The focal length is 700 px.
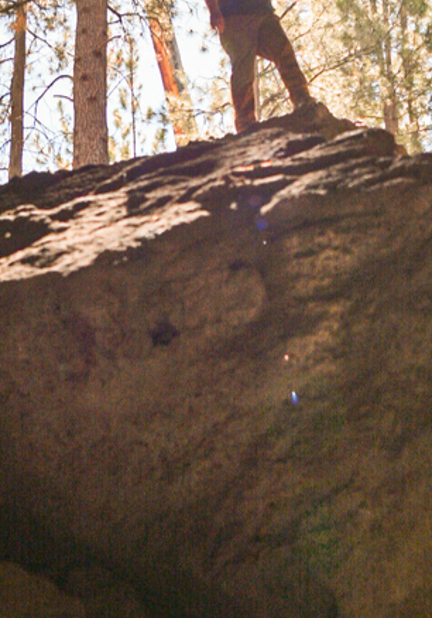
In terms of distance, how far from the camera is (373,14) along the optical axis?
14784mm

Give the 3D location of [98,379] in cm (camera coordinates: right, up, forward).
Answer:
(-54, -33, 330)

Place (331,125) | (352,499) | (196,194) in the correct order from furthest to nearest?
(331,125)
(196,194)
(352,499)

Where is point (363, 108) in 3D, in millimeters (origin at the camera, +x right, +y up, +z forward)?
(3249, 4389, 14981)

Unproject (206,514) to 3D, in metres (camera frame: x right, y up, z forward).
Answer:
(-0.03, -0.96, 3.31)

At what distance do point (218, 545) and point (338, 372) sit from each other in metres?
0.98

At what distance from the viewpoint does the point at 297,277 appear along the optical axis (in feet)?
10.8

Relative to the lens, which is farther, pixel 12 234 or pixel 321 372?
pixel 12 234

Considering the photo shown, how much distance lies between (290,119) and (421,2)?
1214 centimetres

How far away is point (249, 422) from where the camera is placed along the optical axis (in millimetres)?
3202

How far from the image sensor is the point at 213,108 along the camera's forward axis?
45.5ft

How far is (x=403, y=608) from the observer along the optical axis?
3.01m

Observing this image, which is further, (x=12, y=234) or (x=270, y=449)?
(x=12, y=234)

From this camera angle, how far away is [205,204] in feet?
12.0

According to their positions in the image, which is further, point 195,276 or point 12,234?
point 12,234

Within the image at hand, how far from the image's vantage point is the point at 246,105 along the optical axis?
18.6 feet

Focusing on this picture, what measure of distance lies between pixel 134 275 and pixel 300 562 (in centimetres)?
149

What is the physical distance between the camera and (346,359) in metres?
3.15

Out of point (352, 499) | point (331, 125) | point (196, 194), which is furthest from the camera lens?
point (331, 125)

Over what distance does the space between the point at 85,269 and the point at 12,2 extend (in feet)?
27.0

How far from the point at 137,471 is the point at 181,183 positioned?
167cm

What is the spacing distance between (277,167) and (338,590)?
2151mm

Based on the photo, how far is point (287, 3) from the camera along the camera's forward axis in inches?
568
